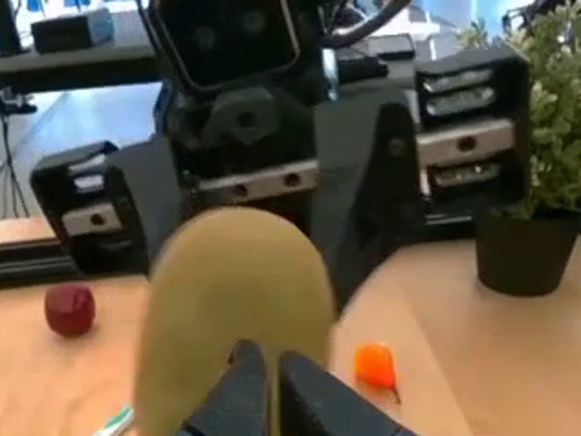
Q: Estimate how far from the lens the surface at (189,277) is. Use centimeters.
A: About 12.7cm
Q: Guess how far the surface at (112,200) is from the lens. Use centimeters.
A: About 20.7cm
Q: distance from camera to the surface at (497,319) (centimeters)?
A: About 48.2cm
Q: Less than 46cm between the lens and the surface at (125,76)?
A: Nope
